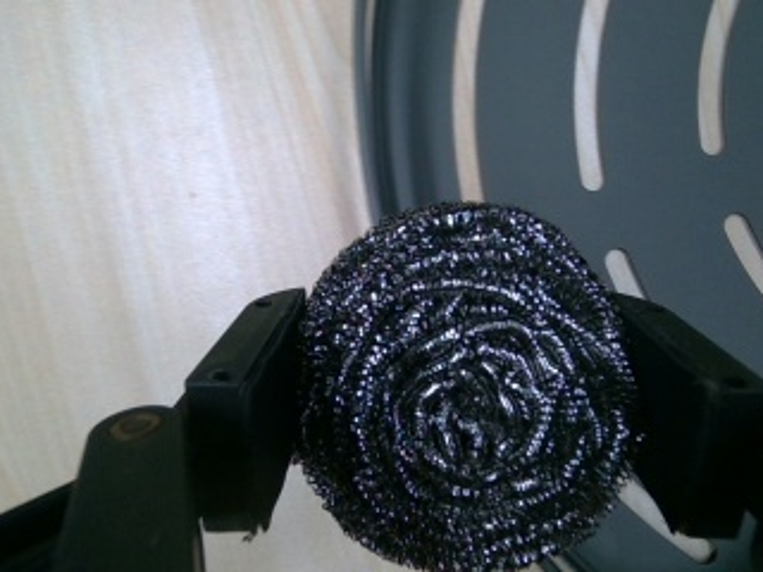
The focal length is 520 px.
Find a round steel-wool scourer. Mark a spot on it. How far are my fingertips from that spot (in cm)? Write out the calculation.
Where the fingertips would meet: at (440, 315), depth ≈ 11.2 cm
Round steel-wool scourer: at (468, 394), depth ≈ 6.7 cm
Forward = object depth - fingertip depth = 6.7 - 11.2 = -4.5 cm
Right of the fingertips ≈ 0.0 cm
Down from the fingertips ≈ 0.7 cm
Distance = √(forward² + right² + down²) = √((-4.5)² + 0.0² + 0.7²) = 4.6 cm
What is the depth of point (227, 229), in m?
0.180
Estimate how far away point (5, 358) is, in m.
0.186
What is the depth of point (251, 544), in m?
0.186
